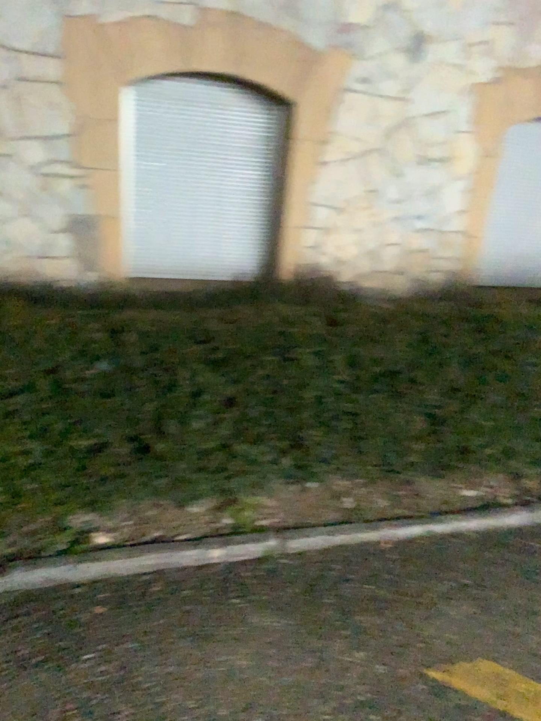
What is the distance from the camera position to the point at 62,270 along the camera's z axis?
4.57m

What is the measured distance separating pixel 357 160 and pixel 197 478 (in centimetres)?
359

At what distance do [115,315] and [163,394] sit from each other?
0.96 ft

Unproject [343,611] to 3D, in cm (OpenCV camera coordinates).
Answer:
(23, 82, 188)

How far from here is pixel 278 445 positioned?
6.72 ft

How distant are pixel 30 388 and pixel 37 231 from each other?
307 centimetres

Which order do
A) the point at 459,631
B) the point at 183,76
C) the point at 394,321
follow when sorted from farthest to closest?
the point at 183,76 → the point at 394,321 → the point at 459,631

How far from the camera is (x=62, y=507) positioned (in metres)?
1.94

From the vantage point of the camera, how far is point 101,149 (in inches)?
176

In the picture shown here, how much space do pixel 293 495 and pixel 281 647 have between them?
657mm

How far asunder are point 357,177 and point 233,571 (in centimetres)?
372

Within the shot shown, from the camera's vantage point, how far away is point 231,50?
14.7 feet

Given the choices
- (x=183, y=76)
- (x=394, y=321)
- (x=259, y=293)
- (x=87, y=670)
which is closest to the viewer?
(x=87, y=670)

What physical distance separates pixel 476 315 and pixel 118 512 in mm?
1497

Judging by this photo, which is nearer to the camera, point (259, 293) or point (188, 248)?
point (259, 293)

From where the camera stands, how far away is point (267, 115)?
15.6 ft

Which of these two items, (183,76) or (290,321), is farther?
(183,76)

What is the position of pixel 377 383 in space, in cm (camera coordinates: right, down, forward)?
(38, 11, 209)

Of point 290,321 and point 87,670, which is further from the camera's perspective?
point 290,321

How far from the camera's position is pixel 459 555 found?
216cm

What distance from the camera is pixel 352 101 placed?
4711mm

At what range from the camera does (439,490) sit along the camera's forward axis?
8.08 ft

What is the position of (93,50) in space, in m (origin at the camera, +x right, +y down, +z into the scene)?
(-1.25, -2.13, 4.21)
